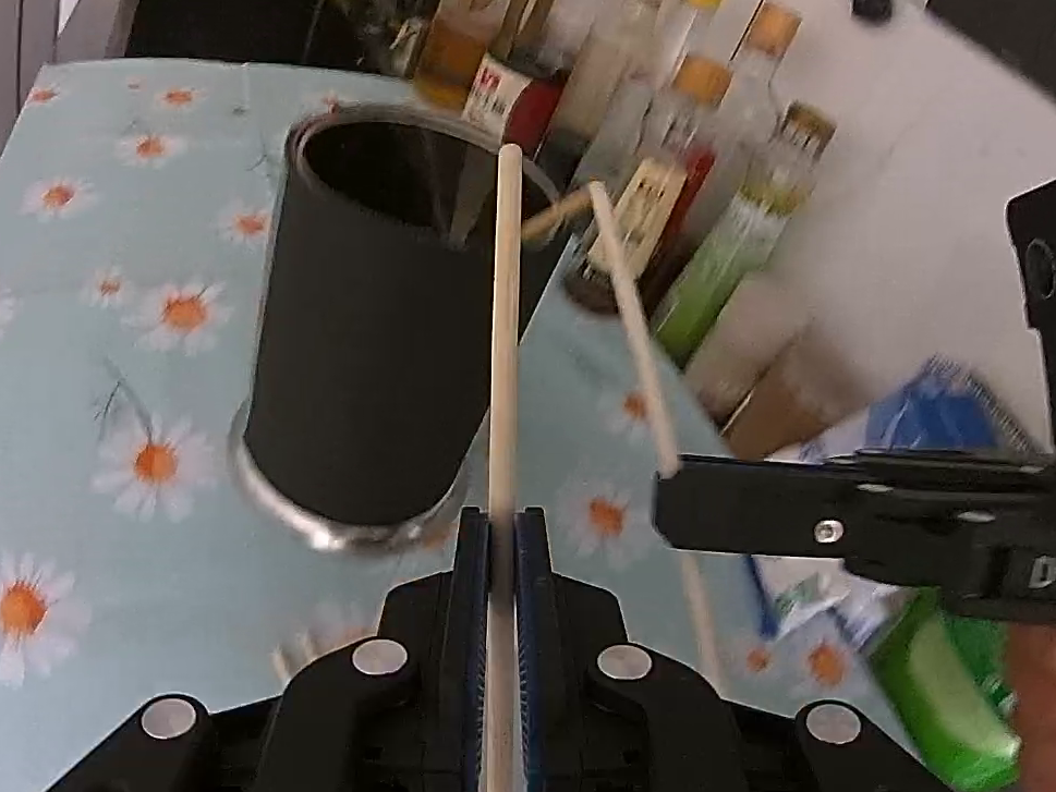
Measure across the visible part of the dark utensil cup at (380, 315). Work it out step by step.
Actual size ≈ 19.4 cm
Edge pixels: (342, 547), (414, 109)
Apparent size = √((414 − 342)² + (547 − 109)²) = 444 px
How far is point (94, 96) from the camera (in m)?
0.498
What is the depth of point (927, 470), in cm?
15.7
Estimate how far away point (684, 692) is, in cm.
7.3
